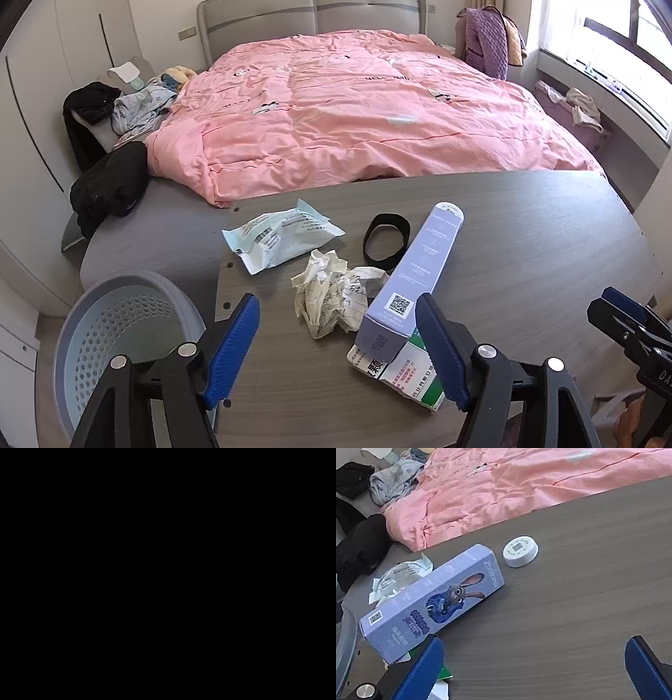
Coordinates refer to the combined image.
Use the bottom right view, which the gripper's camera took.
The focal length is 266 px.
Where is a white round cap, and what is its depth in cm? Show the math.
Position in the image: (520, 550)
Endpoints: (504, 559), (536, 543)
Size in the image = √((536 - 504)² + (559 - 543)²) = 36 px
True size ≈ 4.0 cm
Depth = focal length · true size / size in the image = 266 · 4.0 / 36 = 29.6 cm
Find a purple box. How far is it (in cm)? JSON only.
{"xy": [435, 602], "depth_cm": 23.1}
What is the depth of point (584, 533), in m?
0.289
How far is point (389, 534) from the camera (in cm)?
84.2
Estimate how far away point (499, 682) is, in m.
0.203
